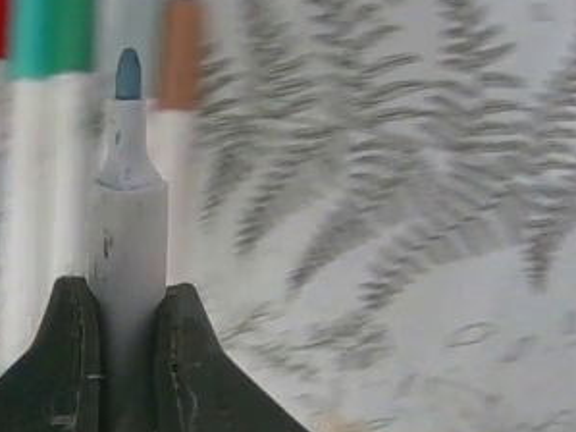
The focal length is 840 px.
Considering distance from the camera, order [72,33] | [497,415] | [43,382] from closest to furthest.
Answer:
[43,382] < [72,33] < [497,415]

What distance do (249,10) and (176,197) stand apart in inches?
2.25

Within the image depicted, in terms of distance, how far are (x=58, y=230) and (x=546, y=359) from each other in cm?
14.2

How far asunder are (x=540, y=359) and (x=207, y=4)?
0.14 meters

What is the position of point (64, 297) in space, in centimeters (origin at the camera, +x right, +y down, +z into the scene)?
(-3.6, 1.3, 12.8)

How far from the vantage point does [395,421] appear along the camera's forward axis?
25.2 cm

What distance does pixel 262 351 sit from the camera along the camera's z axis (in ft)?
0.82

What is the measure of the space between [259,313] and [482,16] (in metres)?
0.10

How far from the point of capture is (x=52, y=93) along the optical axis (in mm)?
230

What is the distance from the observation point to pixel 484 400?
25.0cm

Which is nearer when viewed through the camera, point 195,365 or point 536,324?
point 195,365

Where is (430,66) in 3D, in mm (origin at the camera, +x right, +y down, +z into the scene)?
(37, -40, 234)

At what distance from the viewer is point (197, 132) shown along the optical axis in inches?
9.44

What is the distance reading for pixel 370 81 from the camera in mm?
236

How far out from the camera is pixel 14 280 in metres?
0.24

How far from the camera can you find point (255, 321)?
24.8 cm

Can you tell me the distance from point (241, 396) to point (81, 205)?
0.515 ft

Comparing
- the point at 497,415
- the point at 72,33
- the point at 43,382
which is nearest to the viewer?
the point at 43,382

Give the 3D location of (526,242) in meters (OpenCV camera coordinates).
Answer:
(0.063, 0.007, 0.242)

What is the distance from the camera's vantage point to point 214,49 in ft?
0.77

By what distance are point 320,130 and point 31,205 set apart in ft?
0.28

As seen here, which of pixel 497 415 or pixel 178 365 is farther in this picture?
pixel 497 415

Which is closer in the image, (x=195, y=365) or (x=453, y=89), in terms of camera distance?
(x=195, y=365)
